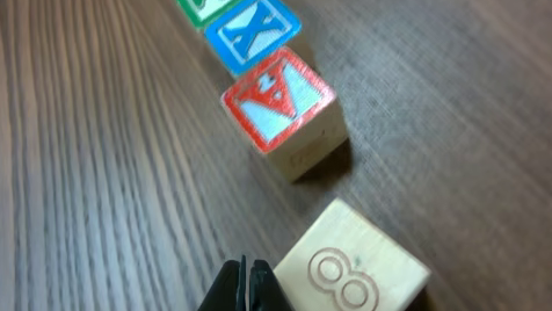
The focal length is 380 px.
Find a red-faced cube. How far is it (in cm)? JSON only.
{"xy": [280, 101], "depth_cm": 12.1}
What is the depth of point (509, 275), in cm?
10.6
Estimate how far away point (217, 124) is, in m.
0.164
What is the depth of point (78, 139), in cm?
19.1
